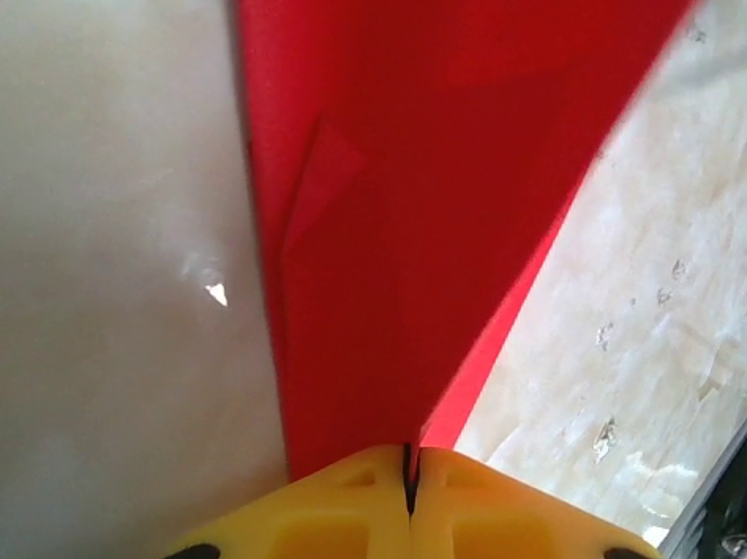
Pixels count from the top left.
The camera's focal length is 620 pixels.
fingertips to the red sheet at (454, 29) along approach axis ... 1.5 centimetres
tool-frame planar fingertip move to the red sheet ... right 0.5 centimetres, then up 6.3 centimetres
